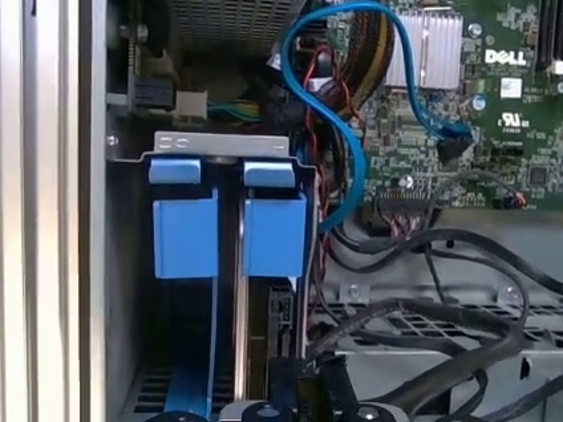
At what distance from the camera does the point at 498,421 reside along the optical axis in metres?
0.248

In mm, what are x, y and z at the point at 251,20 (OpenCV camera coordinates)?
(-12, -78, 216)

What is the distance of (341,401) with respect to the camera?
0.117m

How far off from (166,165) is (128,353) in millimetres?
104

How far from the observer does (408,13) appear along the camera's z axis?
306 millimetres

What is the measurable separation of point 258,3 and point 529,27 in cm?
20.5

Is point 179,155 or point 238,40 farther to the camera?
point 238,40

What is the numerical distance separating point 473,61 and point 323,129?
129 millimetres

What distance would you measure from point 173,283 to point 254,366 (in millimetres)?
143

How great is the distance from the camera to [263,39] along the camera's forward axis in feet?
0.811

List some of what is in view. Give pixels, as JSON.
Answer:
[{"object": "thin blue cable", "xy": [329, 118]}]

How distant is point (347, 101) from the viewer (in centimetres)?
25.2

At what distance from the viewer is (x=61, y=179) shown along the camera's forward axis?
1.012ft

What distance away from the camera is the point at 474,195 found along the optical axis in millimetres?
329

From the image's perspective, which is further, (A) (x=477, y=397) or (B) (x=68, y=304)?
(B) (x=68, y=304)

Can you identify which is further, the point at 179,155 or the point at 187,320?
the point at 187,320

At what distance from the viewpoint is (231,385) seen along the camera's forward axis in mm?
209

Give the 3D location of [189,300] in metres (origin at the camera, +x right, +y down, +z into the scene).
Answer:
(-0.056, 0.054, 0.316)
